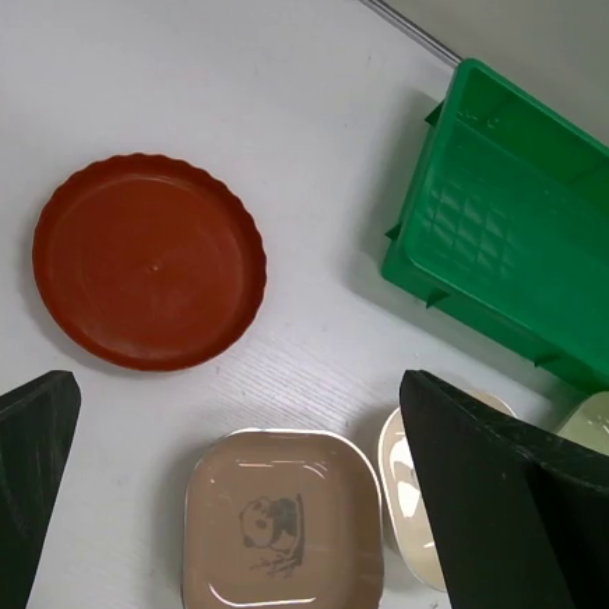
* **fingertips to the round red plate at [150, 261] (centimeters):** 28.5
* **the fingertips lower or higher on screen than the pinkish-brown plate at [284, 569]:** higher
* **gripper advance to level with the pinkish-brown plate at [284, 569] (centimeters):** 2.6
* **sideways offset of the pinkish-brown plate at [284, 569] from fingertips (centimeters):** 2.5 right
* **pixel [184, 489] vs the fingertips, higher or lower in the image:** lower
